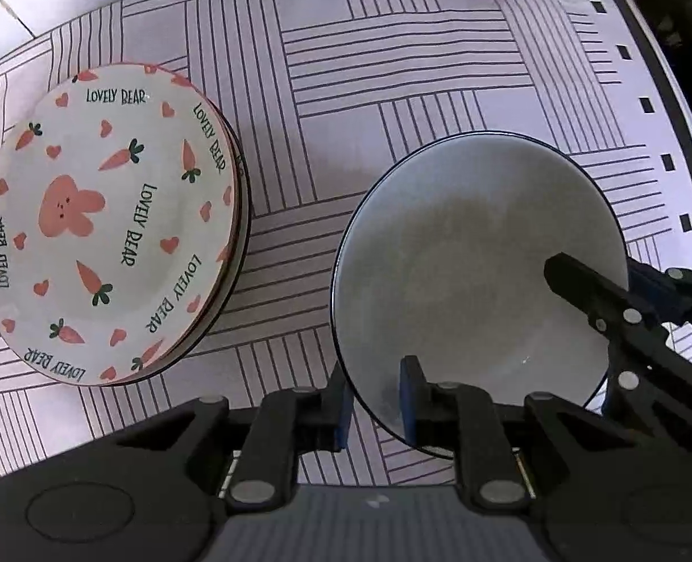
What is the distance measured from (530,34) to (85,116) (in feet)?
1.132

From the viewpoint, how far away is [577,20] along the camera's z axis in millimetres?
292

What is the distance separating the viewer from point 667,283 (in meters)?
0.152

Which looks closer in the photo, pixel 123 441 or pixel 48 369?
pixel 123 441

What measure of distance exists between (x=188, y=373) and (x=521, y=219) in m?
0.215

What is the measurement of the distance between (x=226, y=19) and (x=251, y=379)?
0.859 feet

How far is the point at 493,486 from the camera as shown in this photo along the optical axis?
0.200ft

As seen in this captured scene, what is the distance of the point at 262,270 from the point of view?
0.864 ft

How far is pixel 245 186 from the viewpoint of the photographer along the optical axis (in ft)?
0.753

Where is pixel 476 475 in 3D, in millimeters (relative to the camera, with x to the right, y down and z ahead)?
(21, 33, 64)

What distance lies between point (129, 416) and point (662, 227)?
1.427 ft

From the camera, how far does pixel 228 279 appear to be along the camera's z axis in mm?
224

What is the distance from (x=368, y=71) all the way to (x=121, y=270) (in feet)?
0.693

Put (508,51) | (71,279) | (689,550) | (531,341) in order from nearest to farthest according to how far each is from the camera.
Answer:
(689,550), (531,341), (71,279), (508,51)

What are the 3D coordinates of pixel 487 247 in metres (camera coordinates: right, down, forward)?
(0.068, -0.016, 0.197)

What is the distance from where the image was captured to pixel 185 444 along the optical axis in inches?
2.91

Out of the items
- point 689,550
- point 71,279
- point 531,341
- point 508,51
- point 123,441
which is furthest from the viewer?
point 508,51

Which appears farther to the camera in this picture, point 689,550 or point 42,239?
point 42,239

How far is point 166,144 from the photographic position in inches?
9.43

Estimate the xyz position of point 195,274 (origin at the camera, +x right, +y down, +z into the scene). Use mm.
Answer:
(-84, -4, 228)

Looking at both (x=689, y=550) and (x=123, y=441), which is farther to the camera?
(x=123, y=441)

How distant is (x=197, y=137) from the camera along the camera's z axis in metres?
0.231

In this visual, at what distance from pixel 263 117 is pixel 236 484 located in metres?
0.253
